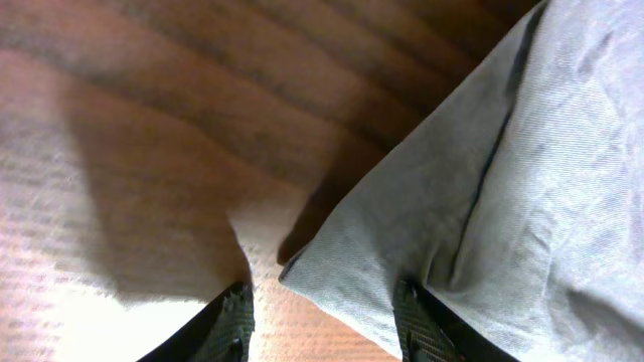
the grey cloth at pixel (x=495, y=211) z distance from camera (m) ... 0.107
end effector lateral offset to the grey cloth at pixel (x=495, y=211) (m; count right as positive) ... 0.057
